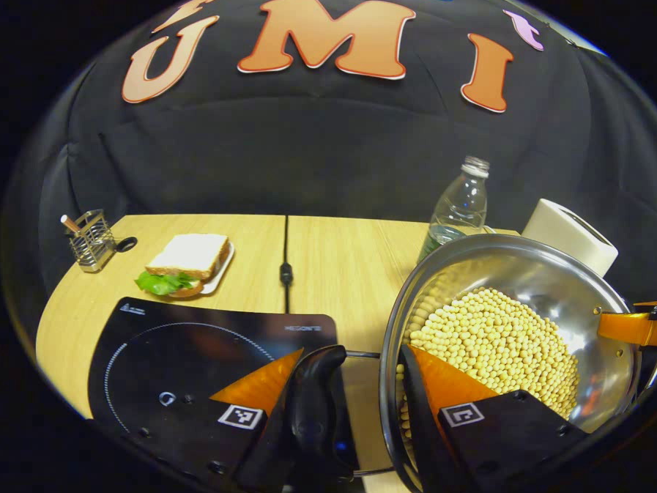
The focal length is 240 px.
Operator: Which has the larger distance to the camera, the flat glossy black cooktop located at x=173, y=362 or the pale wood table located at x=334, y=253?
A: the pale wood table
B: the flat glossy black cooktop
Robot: A
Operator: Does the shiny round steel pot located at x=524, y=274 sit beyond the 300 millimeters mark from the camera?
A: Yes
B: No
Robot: B
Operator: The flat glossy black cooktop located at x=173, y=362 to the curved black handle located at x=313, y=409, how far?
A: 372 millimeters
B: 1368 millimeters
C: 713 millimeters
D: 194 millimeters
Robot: D
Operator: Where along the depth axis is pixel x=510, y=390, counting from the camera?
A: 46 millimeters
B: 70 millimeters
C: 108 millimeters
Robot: C
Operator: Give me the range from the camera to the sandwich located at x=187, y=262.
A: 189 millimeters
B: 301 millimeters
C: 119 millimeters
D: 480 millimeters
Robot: B
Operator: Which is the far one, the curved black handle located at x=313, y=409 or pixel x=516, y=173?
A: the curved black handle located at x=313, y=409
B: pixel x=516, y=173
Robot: B
